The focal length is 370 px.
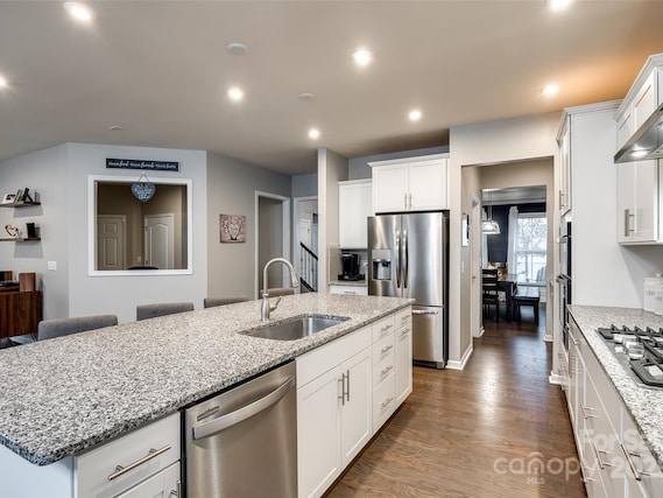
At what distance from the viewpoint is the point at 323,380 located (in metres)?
1.85

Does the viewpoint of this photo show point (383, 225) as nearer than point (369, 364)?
No

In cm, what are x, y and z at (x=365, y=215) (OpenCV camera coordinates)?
(46, -46, 509)

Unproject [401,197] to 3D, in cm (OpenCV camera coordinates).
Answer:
(84, -62, 447)

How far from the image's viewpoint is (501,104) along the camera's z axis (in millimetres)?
3445

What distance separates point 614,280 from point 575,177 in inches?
31.0

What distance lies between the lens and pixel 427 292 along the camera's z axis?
4.13 m

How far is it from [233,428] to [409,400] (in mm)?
2308

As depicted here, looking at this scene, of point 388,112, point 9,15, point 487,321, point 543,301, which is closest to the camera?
point 9,15

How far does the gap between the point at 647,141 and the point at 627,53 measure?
4.72ft

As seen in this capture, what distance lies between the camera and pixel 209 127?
4.13 m

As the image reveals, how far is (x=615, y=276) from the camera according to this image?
2680mm

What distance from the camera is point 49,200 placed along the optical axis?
4985mm

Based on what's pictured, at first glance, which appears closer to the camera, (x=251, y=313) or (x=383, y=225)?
(x=251, y=313)

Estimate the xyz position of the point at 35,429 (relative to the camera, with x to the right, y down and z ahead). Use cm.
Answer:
(-72, 44, 89)

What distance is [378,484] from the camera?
2090mm

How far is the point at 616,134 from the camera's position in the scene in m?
2.63

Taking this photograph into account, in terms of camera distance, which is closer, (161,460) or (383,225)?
(161,460)

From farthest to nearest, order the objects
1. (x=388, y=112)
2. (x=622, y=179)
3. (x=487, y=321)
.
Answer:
(x=487, y=321) → (x=388, y=112) → (x=622, y=179)

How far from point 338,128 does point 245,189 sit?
2.27 meters

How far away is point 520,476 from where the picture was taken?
85.8 inches

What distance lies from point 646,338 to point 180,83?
3.45m

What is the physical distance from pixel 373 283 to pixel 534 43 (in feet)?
9.04
